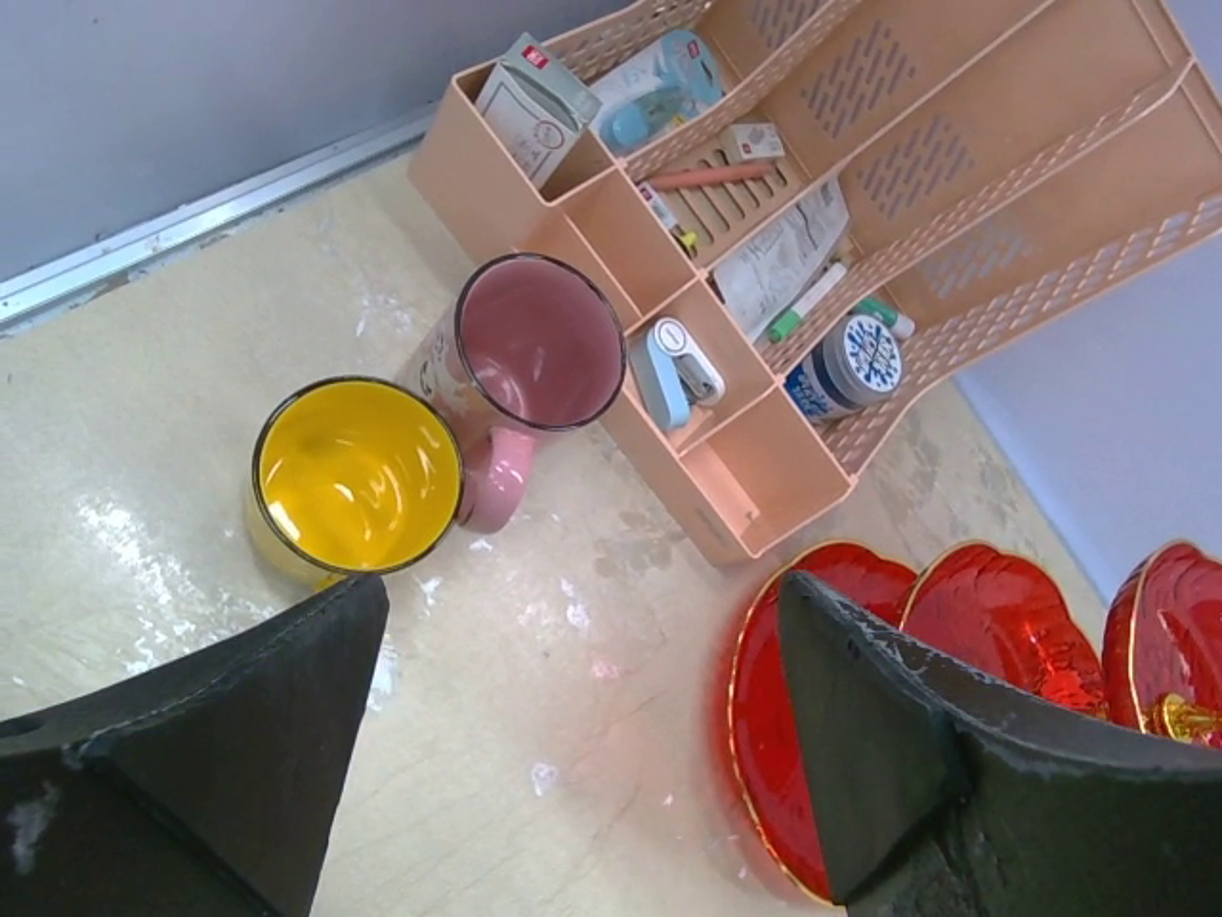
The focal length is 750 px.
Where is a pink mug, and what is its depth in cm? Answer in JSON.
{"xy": [524, 362], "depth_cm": 42.5}
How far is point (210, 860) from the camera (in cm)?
8.3
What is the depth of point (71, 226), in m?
0.370
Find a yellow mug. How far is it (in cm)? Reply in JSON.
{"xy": [354, 491], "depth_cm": 39.0}
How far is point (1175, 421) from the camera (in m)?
0.635
